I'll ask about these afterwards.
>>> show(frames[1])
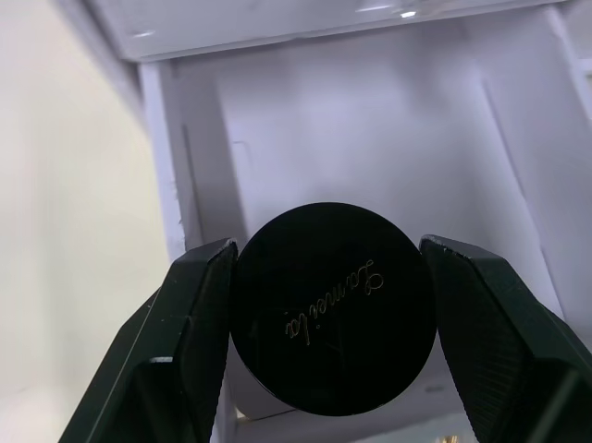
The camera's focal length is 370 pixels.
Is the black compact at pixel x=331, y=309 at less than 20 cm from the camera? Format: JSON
{"value": true}

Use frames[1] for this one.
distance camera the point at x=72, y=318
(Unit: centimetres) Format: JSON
{"value_cm": 14.7}

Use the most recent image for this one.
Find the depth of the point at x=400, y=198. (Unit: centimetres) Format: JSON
{"value_cm": 14.9}

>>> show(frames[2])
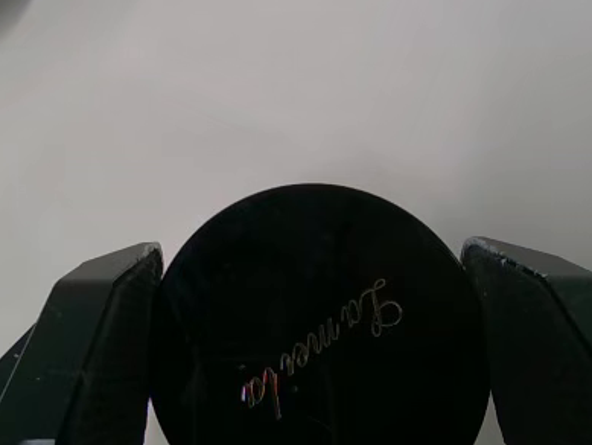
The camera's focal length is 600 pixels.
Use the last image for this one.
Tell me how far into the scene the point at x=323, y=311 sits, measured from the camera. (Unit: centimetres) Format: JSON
{"value_cm": 8.1}

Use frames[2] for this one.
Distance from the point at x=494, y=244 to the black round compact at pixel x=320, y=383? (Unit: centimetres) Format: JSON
{"value_cm": 3.4}

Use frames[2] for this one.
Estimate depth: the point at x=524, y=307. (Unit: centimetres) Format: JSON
{"value_cm": 7.6}

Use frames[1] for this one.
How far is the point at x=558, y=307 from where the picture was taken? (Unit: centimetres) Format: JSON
{"value_cm": 13.8}

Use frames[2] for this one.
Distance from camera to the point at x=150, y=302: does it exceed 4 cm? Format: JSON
{"value": true}

